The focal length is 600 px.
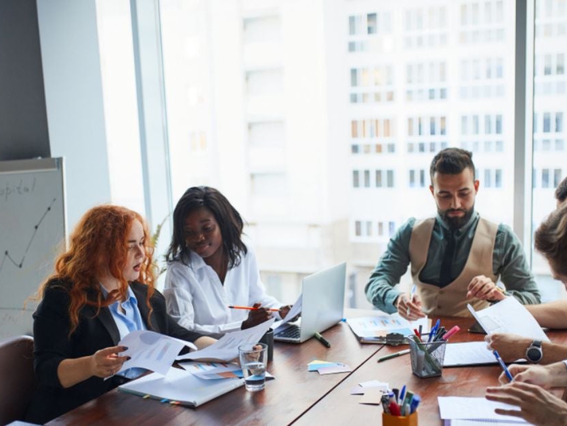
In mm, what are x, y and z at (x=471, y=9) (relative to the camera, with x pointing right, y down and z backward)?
(1033, -1118, -3331)

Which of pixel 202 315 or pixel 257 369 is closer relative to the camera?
pixel 257 369

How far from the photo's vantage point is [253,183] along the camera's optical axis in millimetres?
4375

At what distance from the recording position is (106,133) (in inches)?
147

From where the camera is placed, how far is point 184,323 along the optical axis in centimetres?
232

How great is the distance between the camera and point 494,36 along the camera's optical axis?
3.27 m

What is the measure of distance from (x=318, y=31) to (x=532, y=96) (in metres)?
1.41

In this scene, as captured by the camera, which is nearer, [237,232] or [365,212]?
[237,232]

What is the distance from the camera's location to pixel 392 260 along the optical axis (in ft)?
9.24

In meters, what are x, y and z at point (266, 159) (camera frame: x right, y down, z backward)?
(-0.12, -0.38, -4.31)

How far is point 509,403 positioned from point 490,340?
0.54 m

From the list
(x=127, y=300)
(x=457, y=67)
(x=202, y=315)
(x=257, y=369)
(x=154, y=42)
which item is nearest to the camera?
(x=257, y=369)

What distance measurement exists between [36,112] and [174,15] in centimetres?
126

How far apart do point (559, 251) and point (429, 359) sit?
22.3 inches

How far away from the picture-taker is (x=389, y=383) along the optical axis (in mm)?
1754

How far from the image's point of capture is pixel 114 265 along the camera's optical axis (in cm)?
199

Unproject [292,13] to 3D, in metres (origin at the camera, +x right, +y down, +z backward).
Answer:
(0.06, -1.32, -3.99)

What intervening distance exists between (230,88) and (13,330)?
2129mm

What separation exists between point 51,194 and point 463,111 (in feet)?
7.63

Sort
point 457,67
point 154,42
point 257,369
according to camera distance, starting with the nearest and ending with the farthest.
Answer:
point 257,369
point 457,67
point 154,42

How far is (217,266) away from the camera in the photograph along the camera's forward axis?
262 centimetres

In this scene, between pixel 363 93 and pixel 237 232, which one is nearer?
pixel 237 232

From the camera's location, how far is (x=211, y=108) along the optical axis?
434cm
